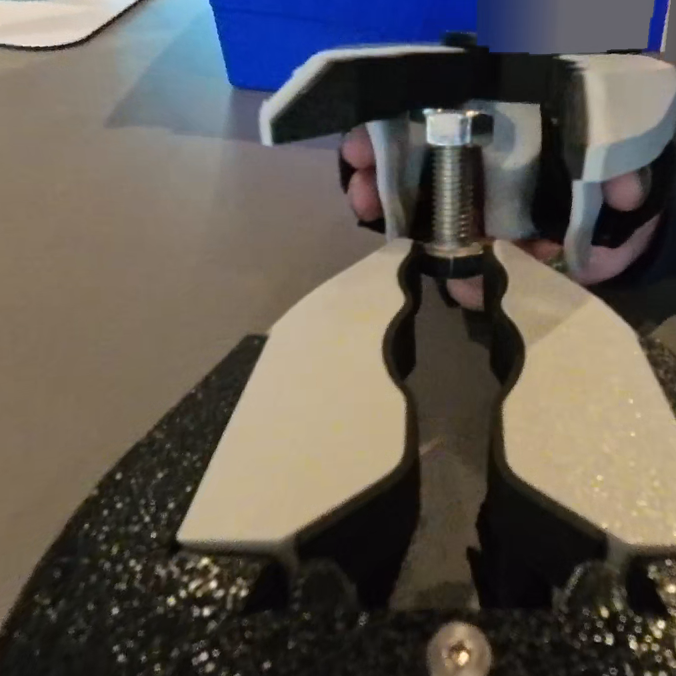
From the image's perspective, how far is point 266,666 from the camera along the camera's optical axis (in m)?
0.055

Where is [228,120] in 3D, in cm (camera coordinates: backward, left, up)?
(-34.1, 6.3, 13.6)

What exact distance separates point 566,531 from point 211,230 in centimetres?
23.5

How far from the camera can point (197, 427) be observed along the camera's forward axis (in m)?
0.085

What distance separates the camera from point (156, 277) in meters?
0.248

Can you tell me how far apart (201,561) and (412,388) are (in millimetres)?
146

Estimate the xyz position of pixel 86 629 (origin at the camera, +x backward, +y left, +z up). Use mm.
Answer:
(-65, 24, -29)

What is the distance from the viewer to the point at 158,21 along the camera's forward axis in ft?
1.464

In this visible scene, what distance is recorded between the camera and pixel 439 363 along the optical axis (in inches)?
8.48

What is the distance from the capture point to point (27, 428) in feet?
0.661

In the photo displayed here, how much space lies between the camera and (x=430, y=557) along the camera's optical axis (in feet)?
0.548

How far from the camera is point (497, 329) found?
9.8cm

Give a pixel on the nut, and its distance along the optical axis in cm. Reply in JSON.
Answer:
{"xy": [451, 255], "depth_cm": 12.0}
